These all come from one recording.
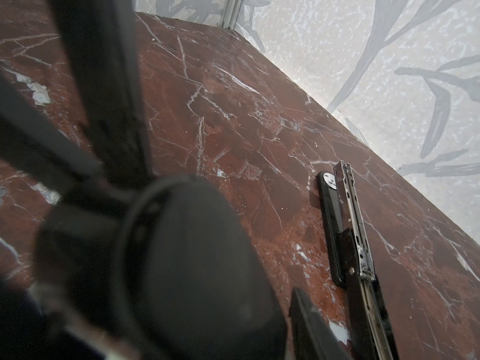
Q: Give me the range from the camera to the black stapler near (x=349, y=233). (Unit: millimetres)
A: 203
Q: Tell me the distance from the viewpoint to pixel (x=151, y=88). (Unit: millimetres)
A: 268
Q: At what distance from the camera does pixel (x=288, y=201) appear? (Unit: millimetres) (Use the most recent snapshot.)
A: 238
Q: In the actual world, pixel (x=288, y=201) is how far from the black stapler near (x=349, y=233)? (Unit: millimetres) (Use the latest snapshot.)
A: 71
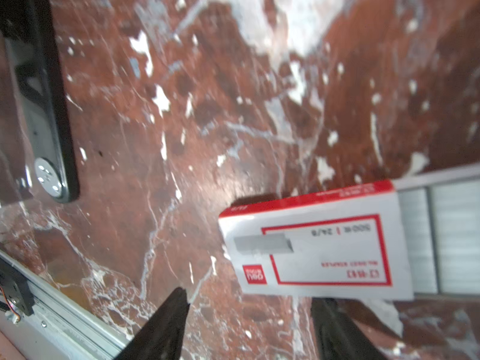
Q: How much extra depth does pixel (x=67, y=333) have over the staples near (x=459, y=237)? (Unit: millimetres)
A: 216
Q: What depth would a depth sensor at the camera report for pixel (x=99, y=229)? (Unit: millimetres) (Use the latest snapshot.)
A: 166
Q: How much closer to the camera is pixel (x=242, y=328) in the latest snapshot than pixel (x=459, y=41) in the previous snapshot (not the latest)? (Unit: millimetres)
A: 200
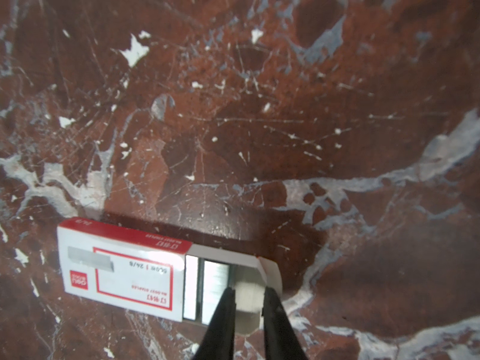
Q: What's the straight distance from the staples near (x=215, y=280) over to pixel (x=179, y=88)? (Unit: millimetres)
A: 84
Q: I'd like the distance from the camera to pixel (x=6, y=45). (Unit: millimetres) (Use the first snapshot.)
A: 221
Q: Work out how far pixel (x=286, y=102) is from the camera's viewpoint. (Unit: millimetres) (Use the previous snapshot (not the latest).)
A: 76
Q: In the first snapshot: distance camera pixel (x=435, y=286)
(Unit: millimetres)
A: 245
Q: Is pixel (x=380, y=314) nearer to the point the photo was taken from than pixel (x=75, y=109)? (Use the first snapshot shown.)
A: Yes
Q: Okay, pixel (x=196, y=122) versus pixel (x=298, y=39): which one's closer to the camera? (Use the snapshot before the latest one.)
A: pixel (x=298, y=39)
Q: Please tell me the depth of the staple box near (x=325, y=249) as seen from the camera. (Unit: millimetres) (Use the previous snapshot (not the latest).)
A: 75
